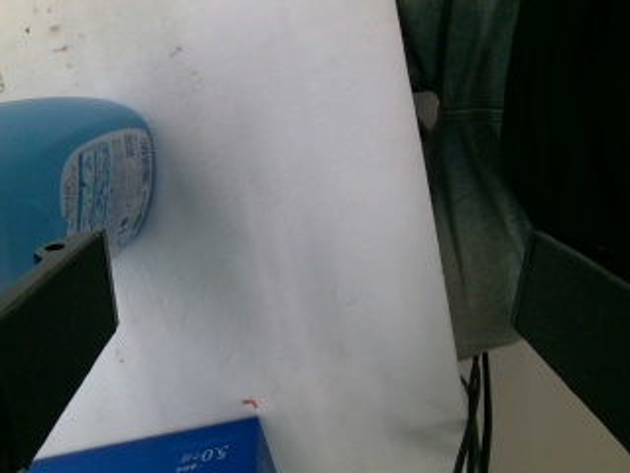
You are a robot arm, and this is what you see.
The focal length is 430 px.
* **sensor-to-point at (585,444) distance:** 116.9 centimeters.
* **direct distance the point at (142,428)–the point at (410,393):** 19.0 centimeters.
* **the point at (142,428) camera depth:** 29.3 centimeters.
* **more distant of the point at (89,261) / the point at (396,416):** The point at (396,416).
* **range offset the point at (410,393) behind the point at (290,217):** 4.2 centimeters.
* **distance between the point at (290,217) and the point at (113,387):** 17.0 centimeters.
